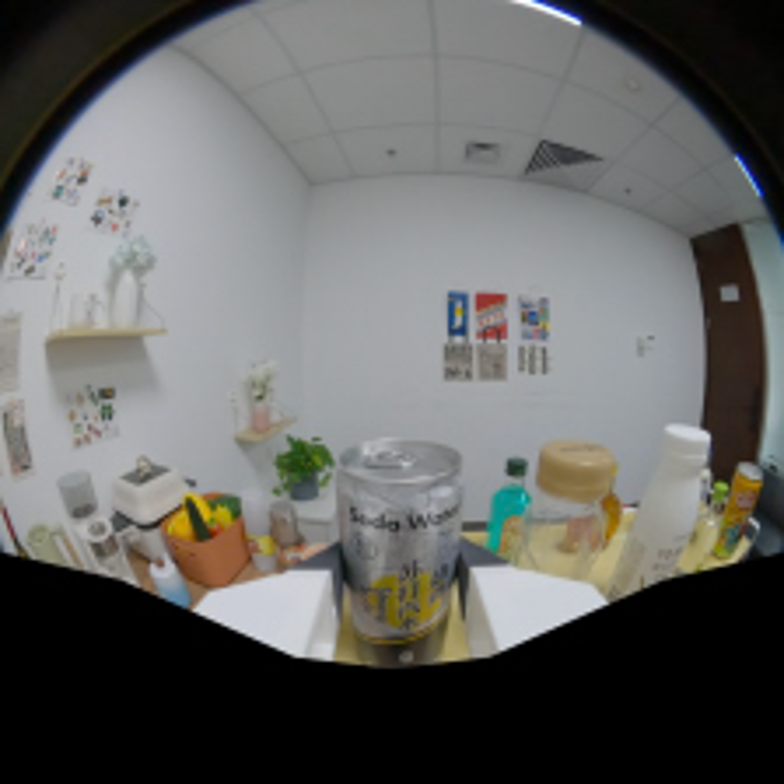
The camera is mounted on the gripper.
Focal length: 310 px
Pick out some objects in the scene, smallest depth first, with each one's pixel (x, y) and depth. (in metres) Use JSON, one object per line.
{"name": "glass jar", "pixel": [565, 530], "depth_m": 0.114}
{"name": "green bottle", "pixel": [505, 519], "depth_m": 0.224}
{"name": "blue white bottle", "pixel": [166, 579], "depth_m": 0.392}
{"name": "orange basket", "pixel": [218, 561], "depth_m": 0.513}
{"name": "white bottle", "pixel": [253, 502], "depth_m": 0.594}
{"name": "green potted plant", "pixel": [306, 467], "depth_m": 1.294}
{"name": "pink vase", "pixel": [260, 411], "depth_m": 1.295}

